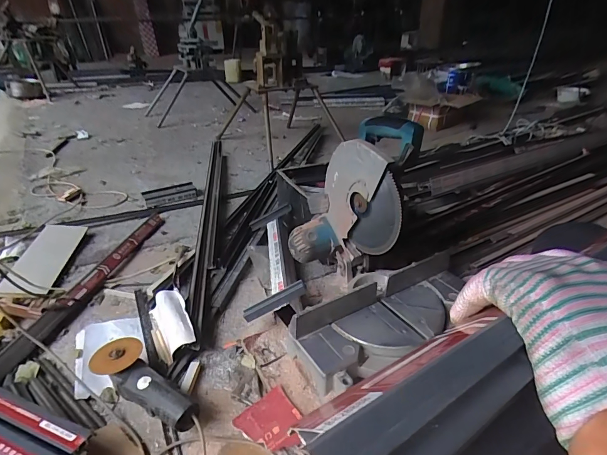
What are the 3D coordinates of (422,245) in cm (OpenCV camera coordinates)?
(36.9, 5.5, 112.8)

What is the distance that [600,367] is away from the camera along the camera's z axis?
0.17 m

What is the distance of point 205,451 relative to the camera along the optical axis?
0.67 meters

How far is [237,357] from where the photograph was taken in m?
0.85

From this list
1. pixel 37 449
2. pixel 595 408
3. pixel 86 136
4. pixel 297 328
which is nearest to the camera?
pixel 595 408

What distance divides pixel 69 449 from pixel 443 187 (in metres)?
1.34

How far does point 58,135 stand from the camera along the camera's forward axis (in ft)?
7.83

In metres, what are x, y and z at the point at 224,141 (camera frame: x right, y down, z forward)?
(-0.513, -0.562, 2.379)

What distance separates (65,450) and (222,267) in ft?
1.97

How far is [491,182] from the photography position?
4.899 ft

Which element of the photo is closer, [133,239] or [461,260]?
[461,260]

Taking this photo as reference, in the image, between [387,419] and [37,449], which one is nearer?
[387,419]

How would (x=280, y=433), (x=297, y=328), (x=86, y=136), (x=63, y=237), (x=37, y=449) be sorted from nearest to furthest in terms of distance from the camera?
(x=37, y=449) → (x=280, y=433) → (x=297, y=328) → (x=63, y=237) → (x=86, y=136)

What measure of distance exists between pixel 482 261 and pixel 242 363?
30.76 inches

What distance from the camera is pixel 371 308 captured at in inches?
34.32

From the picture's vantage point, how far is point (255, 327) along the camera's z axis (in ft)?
3.05

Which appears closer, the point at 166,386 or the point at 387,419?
the point at 387,419

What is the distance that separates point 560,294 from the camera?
7.47 inches

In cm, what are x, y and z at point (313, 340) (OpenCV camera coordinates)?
(2.2, 24.3, 78.2)

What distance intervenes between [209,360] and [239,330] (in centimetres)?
10.7

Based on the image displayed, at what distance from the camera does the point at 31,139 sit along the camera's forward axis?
7.459 ft

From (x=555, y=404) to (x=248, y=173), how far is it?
1.83 meters

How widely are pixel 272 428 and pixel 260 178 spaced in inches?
48.23
